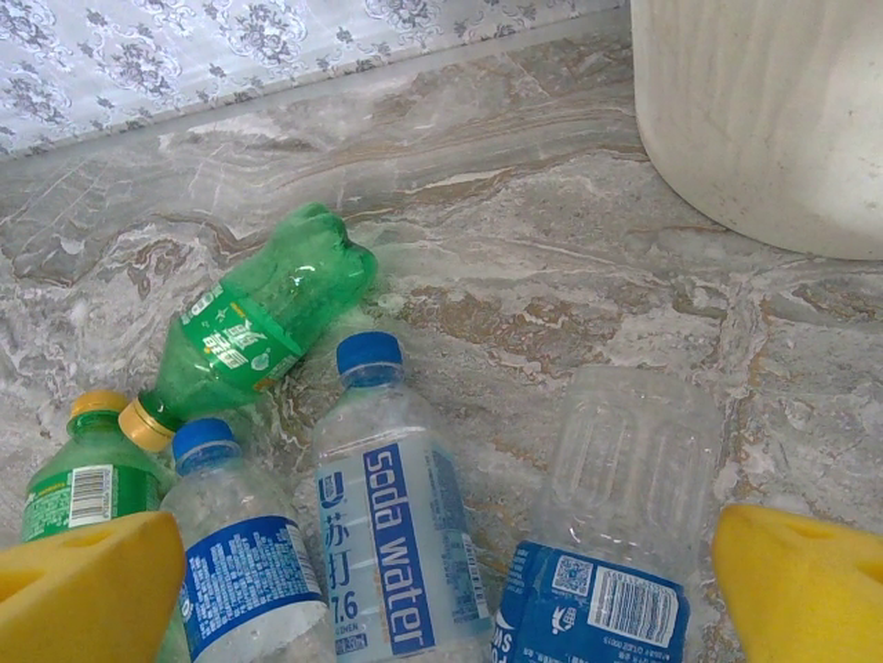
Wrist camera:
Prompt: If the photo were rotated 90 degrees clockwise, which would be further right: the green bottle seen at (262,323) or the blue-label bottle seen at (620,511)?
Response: The green bottle

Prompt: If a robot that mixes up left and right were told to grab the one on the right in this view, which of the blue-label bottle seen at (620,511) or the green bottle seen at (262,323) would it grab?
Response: The green bottle

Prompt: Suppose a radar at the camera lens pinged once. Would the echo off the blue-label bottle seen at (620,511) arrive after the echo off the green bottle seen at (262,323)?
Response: No

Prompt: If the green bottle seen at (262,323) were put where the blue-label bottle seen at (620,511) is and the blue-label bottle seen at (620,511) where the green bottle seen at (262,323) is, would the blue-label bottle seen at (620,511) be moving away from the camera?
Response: Yes

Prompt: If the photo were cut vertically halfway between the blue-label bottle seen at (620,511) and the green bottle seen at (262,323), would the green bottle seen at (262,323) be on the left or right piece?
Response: Left

